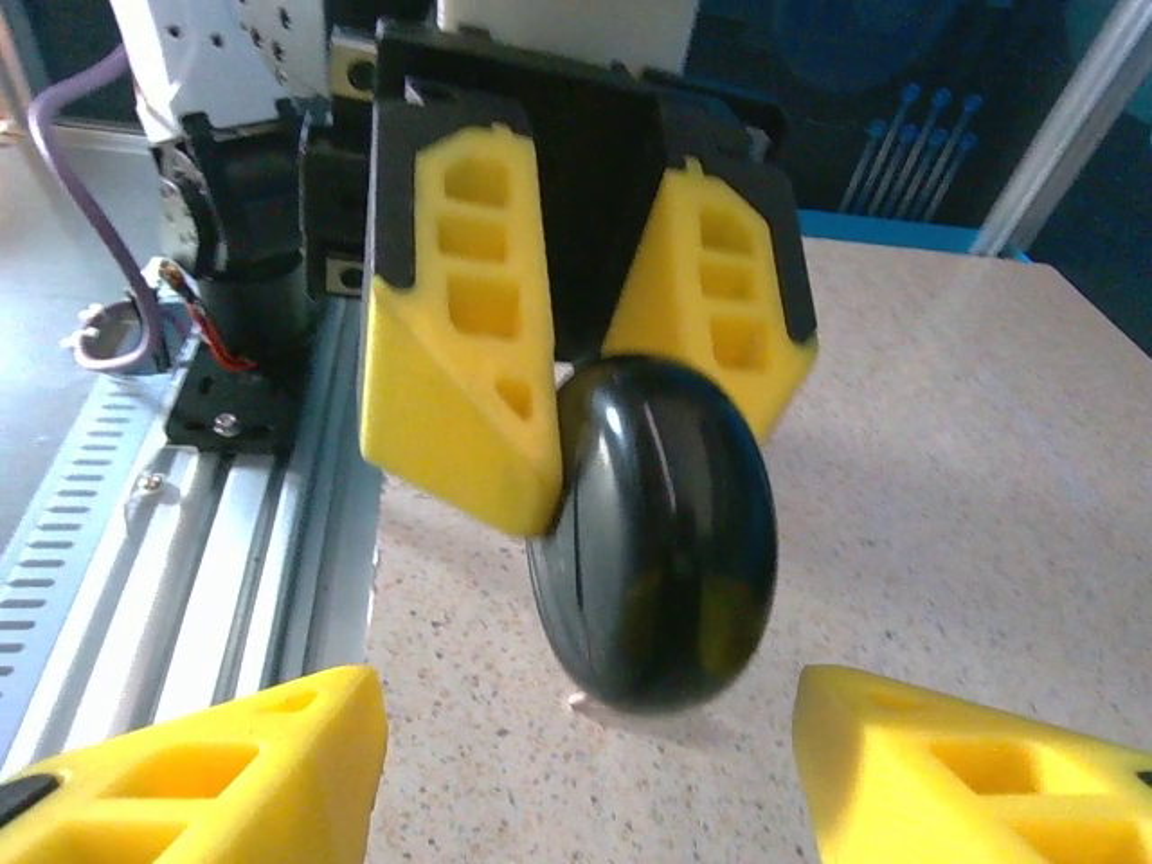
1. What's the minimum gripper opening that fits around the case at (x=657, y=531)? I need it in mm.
30
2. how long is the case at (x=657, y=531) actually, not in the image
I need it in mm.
44
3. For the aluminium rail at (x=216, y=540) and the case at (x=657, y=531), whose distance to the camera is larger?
aluminium rail
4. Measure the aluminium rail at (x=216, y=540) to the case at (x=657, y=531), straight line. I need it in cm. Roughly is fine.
34
